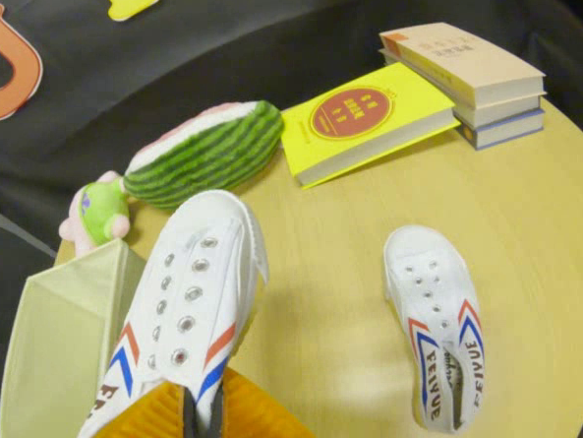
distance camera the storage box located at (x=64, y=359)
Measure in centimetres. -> 29.9 centimetres.
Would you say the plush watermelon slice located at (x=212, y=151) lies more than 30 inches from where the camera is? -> No.
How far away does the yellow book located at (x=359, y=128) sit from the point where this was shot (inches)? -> 18.1 inches.
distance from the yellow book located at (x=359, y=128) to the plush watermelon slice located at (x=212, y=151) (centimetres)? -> 22.4 centimetres.
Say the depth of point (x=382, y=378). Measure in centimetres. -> 27.7 centimetres.
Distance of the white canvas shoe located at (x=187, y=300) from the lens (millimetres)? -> 146 millimetres.
